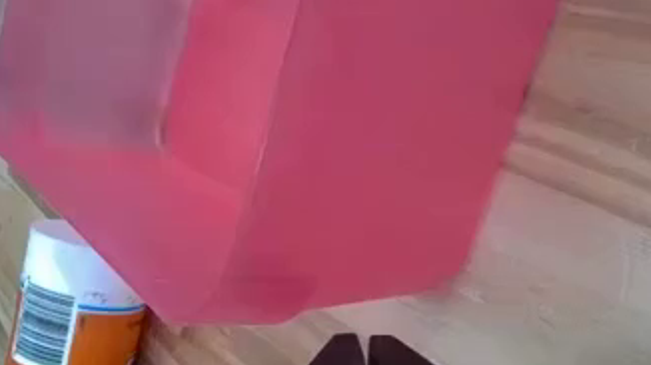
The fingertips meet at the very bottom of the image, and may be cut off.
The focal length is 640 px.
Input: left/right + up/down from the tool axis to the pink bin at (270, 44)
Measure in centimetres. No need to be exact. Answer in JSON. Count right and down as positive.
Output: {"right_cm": -2, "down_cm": -4}
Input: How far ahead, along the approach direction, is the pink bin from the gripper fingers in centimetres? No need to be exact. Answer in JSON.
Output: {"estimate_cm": 13}
